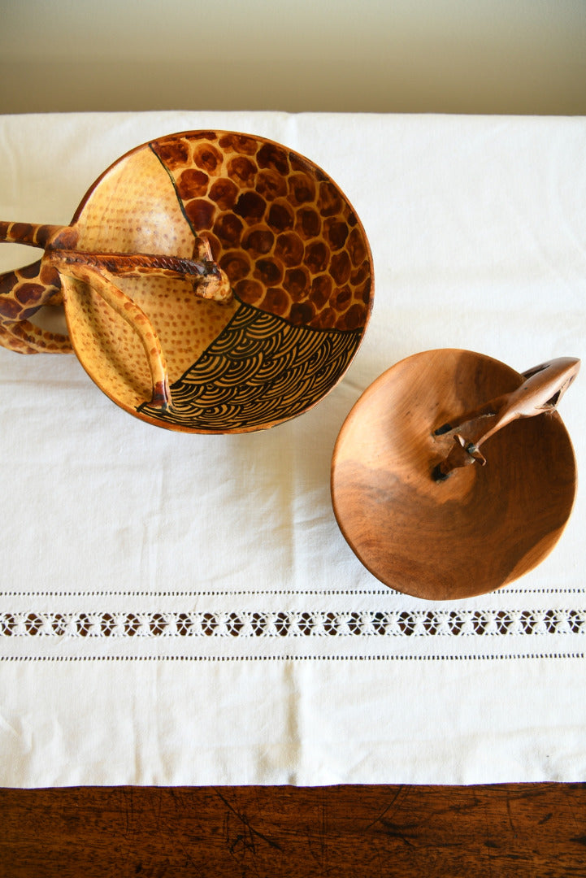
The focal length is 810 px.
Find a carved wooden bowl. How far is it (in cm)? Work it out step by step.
Location: (437, 480)
Opposite edges: (372, 572), (566, 358)
Size in pixels = √((566 − 372)² + (572 − 358)²) = 289 px
Real size ≈ 16.0 cm
Depth = focal length × real size / size in pixels = 810 × 16.0 / 289 = 44.8 cm
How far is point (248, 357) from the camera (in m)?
0.463
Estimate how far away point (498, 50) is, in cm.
61.6
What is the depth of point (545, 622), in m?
0.468
